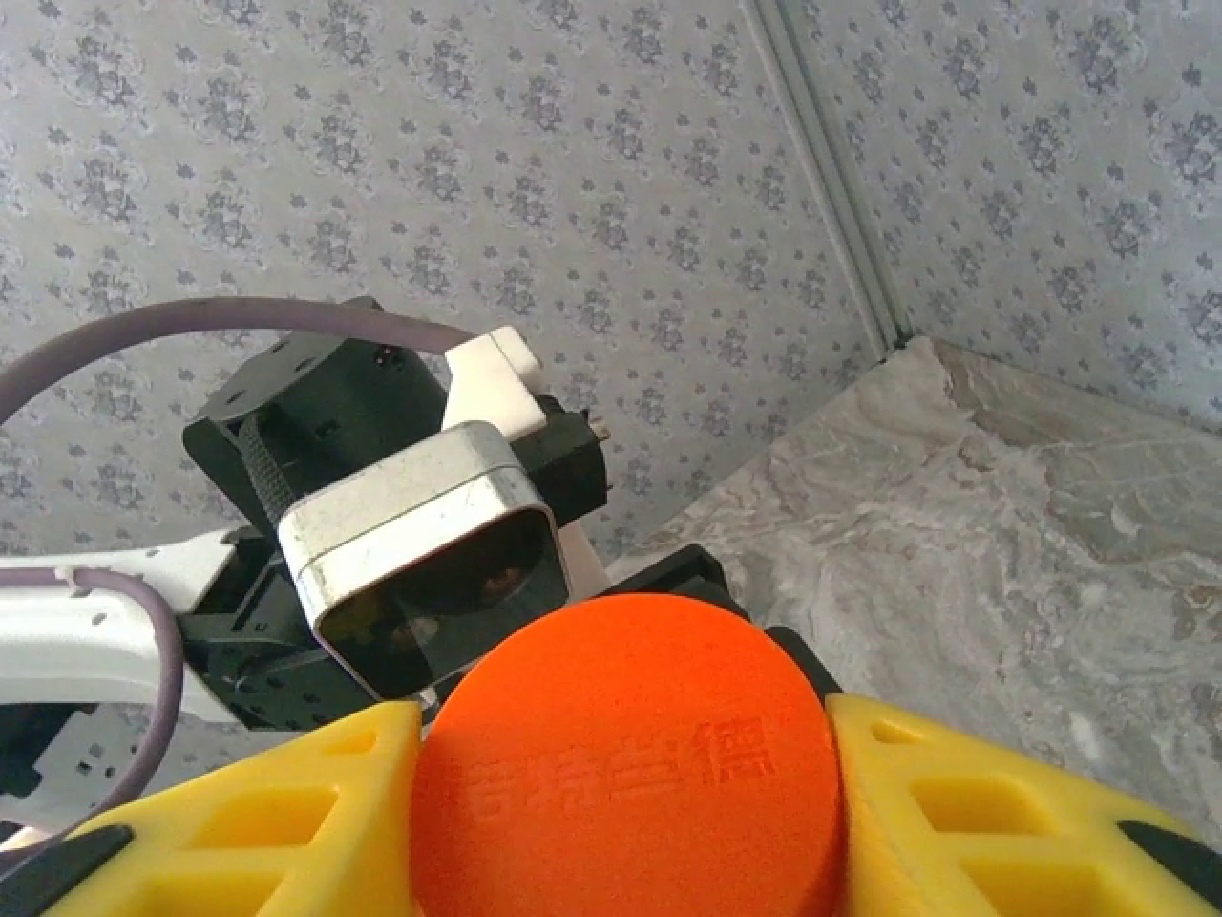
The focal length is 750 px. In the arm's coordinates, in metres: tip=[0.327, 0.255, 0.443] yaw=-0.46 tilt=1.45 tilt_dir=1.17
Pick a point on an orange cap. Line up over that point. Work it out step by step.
Orange cap: pixel (631, 767)
Going straight down, the gripper lands at: (622, 741)
Gap right in the picture: about 0.006 m
Gap up in the picture: about -0.013 m
Picture right, in the arm's axes = (cos(yaw), sin(yaw)) = (cos(-0.46), sin(-0.46)) = (0.896, -0.444)
Picture up, in the arm's axes = (-sin(yaw), cos(yaw)) = (0.444, 0.896)
Move = gap right * picture right + gap up * picture up = 0.006 * (0.896, -0.444) + (-0.013) * (0.444, 0.896) = (0.000, -0.014) m
New position = tip + move = (0.327, 0.255) + (0.000, -0.014) = (0.327, 0.241) m
Length of the move = sqrt(0.000^2 + (-0.014)^2) = 0.014 m
Lined up before moving (within 0.02 m)? 0.014 < 0.02, so yes
